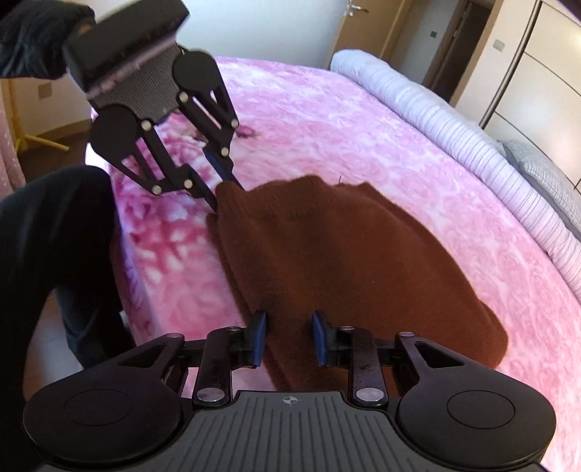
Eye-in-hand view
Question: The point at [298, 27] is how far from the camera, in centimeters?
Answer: 138 cm.

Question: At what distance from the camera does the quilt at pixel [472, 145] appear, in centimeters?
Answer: 61 cm.

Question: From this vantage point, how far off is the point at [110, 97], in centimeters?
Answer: 15 cm.

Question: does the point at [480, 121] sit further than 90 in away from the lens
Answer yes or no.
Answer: No.

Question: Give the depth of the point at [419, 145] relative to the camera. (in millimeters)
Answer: 641 mm.

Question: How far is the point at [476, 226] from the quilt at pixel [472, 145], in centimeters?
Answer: 35 cm.

